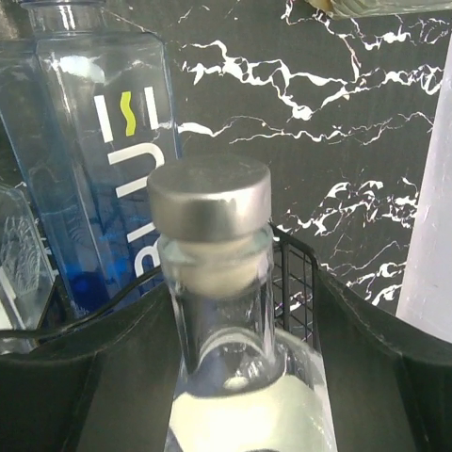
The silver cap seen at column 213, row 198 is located 6.8 cm from the end effector's fingertips.
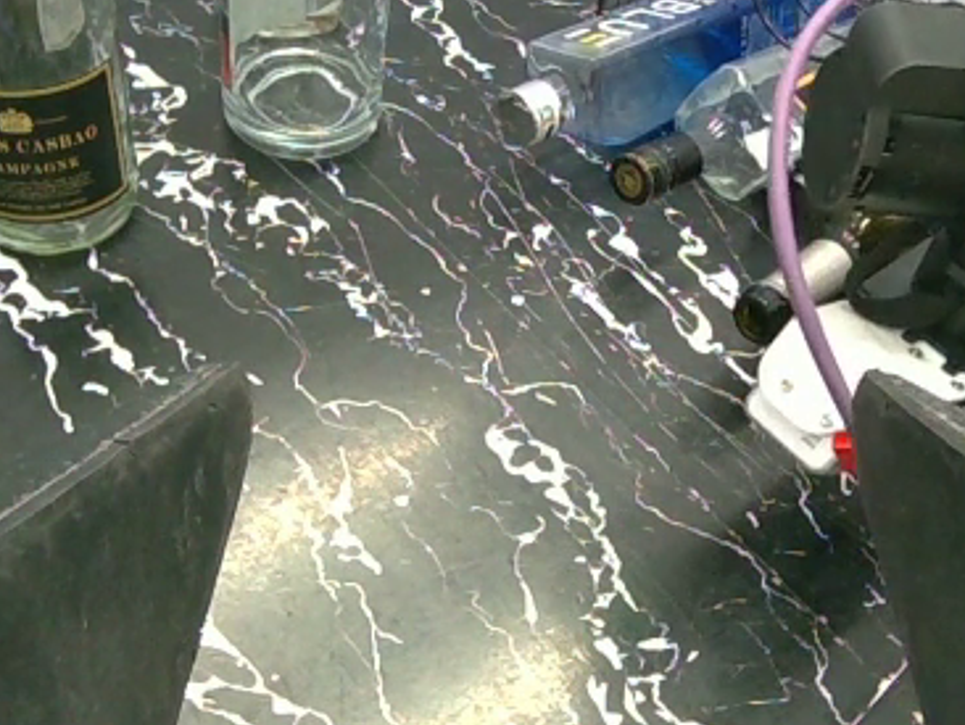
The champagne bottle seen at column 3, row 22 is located 37.5 cm from the end effector's fingertips.
